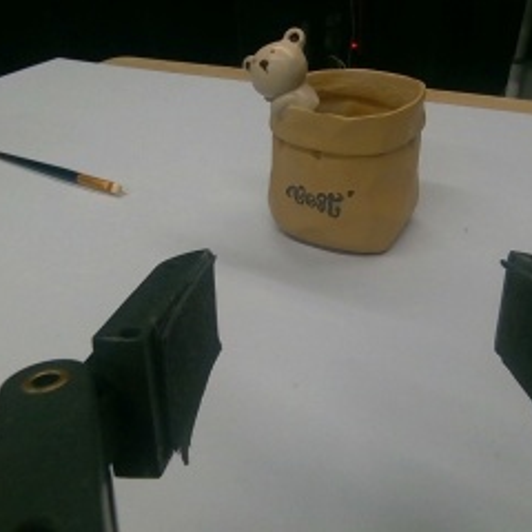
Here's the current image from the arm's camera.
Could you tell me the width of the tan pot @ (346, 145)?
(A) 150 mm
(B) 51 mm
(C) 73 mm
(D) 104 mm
C
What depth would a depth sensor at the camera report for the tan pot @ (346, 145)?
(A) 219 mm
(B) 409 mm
A
